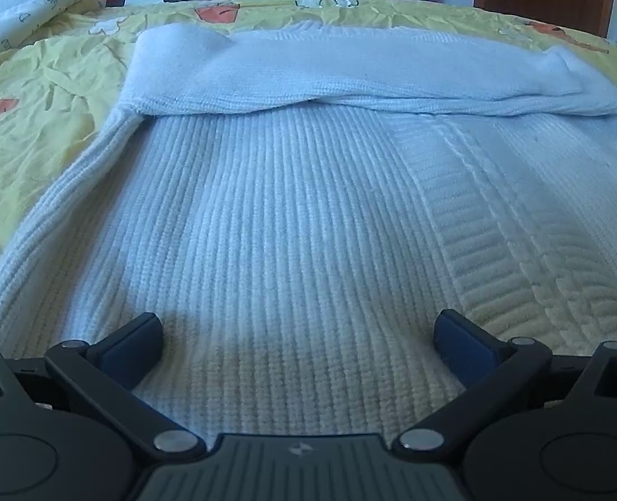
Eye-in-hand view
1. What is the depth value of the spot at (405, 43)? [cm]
~35.0 centimetres
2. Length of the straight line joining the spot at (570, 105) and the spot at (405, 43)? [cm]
~16.2 centimetres
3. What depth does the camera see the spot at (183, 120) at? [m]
~0.251 metres
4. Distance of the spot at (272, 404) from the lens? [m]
~0.123 metres
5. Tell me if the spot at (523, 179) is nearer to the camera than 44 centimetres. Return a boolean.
true
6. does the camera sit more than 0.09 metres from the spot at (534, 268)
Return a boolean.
true
